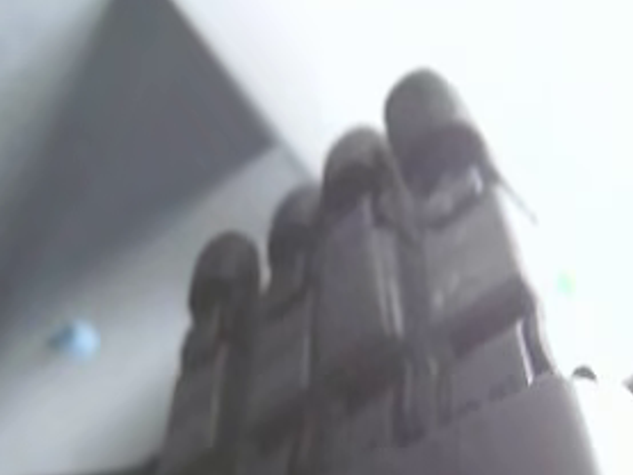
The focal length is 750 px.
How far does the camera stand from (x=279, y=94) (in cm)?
22.6

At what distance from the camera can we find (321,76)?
225 millimetres

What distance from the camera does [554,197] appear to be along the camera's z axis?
20.5 centimetres

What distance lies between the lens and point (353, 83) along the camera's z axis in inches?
8.75

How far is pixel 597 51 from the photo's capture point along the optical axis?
213 millimetres

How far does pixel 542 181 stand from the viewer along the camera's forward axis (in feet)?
0.68

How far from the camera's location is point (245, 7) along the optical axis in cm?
23.5

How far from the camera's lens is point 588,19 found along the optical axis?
0.21 m

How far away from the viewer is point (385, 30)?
0.22m
